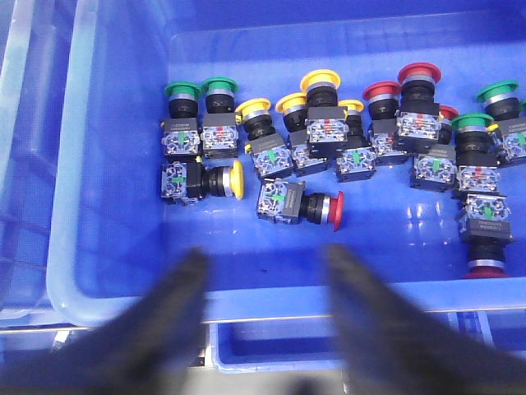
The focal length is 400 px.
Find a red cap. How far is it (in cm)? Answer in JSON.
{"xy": [386, 86], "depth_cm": 39.5}
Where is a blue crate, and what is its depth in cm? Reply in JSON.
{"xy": [117, 238], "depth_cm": 28.4}
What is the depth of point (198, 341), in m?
0.11
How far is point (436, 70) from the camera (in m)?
0.37
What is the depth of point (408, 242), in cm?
37.5
